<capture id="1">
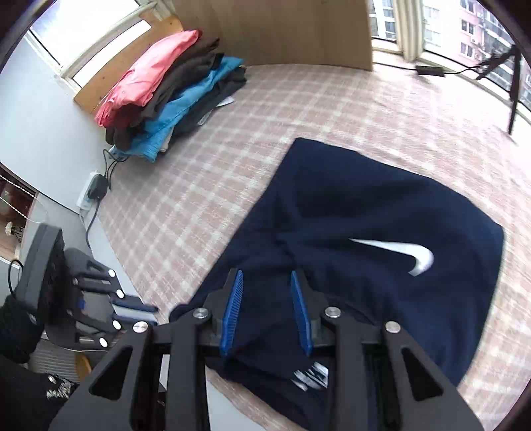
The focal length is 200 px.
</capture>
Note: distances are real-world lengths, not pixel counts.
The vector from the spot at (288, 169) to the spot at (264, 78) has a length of 26.1 cm.
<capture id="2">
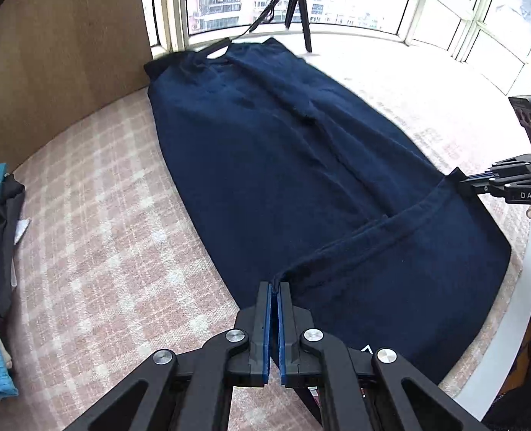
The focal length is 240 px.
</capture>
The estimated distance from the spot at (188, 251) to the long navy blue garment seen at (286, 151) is 12.6 cm.
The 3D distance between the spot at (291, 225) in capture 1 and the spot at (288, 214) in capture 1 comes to 1.1 cm.
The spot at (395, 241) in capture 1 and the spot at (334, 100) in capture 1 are 20.5 cm apart.
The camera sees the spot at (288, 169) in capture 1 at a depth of 20.0 cm.
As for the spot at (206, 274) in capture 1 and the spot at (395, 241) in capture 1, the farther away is the spot at (206, 274) in capture 1.
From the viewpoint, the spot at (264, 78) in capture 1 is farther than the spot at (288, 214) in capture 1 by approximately 14.4 cm.
